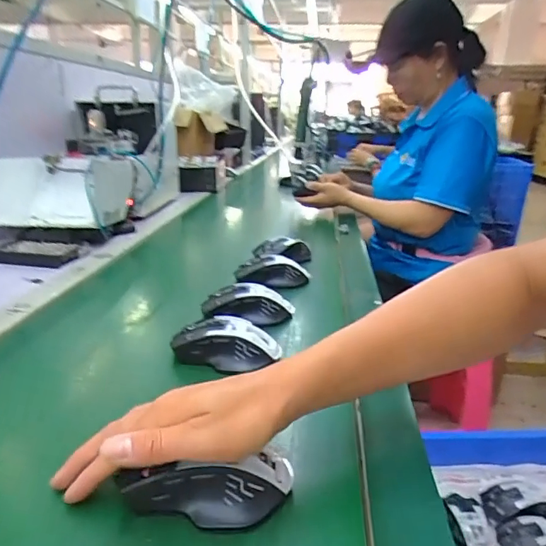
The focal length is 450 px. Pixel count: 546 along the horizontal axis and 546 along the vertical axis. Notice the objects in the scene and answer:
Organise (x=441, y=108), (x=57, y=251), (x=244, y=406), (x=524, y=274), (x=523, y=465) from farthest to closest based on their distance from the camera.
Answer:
(x=441, y=108) > (x=523, y=465) > (x=57, y=251) > (x=524, y=274) > (x=244, y=406)

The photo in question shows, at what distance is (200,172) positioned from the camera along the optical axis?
57.50 inches

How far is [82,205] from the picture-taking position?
97.4 centimetres

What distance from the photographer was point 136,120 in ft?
4.09

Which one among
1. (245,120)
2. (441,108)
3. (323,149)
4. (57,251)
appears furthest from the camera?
(323,149)

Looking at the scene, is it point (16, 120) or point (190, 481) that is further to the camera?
point (16, 120)

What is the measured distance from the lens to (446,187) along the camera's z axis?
95.6cm

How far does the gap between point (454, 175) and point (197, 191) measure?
2.675 feet

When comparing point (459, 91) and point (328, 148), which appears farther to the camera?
point (328, 148)

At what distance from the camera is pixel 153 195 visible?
1.09 metres

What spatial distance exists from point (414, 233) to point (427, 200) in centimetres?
9.1

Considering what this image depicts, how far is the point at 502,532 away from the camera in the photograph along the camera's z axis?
2.315ft

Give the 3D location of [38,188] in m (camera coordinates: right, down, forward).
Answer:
(-0.485, -0.175, 0.932)

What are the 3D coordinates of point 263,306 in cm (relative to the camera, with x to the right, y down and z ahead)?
(-1.2, 4.2, 56.6)

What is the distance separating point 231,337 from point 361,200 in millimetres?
746

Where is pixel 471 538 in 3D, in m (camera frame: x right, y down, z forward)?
(0.298, 0.399, 0.678)

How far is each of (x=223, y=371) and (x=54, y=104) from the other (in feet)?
3.15

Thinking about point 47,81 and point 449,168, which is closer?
point 449,168

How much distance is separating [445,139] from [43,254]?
0.83m

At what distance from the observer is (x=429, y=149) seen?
101.1cm

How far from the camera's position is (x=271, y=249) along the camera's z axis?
79.7cm

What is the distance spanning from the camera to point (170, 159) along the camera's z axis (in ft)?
4.64

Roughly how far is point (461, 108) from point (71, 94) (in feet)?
3.18
